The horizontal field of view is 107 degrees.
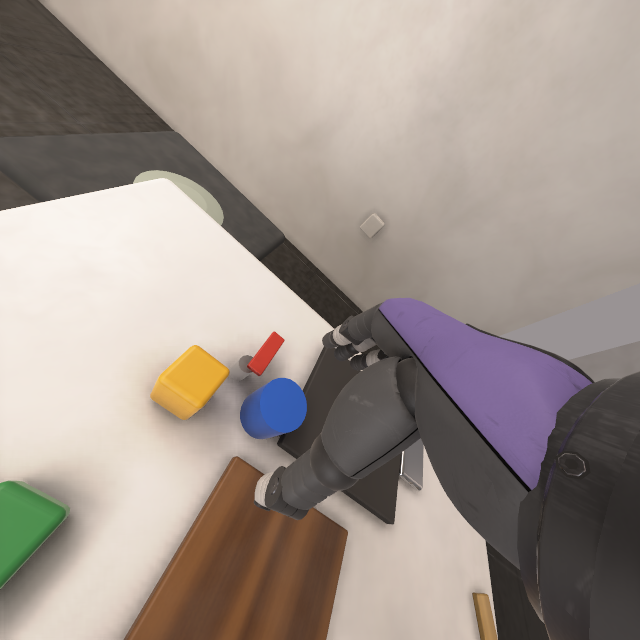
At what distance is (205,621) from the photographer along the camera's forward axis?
0.534 ft

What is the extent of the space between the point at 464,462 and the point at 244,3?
1.83 m

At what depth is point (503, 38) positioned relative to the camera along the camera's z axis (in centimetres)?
89.5

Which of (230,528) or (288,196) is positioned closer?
(230,528)

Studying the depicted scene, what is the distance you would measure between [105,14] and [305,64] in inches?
46.95

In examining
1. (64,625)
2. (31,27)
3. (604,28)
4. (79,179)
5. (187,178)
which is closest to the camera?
(64,625)

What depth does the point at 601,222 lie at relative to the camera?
1.11 meters

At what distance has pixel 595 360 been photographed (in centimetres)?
322.1

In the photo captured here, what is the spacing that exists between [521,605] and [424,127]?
9.106ft

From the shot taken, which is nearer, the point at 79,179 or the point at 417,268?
the point at 79,179

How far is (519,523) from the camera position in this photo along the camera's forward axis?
4.2 cm

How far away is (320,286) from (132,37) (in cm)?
172.9

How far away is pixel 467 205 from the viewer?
124.4 cm

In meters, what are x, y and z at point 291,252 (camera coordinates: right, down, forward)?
(-0.204, -0.483, 1.691)

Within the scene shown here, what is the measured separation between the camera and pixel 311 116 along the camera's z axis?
1.24 meters

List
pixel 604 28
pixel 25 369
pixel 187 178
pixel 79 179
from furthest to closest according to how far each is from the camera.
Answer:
pixel 604 28 > pixel 187 178 > pixel 79 179 > pixel 25 369

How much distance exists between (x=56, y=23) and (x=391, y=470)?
106.47 inches

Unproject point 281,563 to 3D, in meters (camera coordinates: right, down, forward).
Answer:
(-0.033, 0.209, 0.203)

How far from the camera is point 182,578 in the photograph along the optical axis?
165 mm

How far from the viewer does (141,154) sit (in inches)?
21.45

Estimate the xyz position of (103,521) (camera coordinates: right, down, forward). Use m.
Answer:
(-0.150, 0.140, 0.164)

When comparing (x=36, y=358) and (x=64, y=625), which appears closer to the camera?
(x=64, y=625)

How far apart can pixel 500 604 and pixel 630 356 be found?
350.7cm
